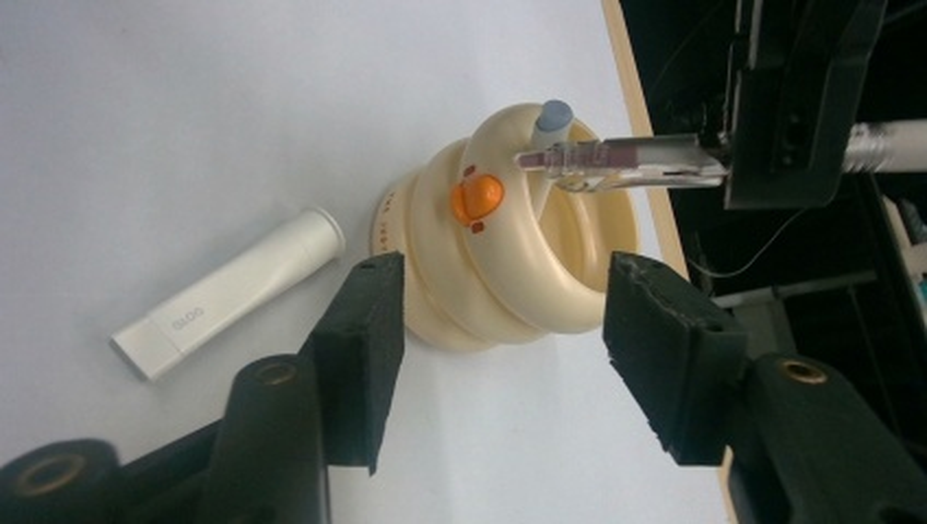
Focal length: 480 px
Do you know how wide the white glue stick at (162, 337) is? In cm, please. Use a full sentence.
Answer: Measured across, the white glue stick at (162, 337) comes to 1.8 cm.
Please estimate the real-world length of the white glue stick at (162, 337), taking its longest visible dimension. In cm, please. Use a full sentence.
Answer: The real-world length of the white glue stick at (162, 337) comes to approximately 8.7 cm.
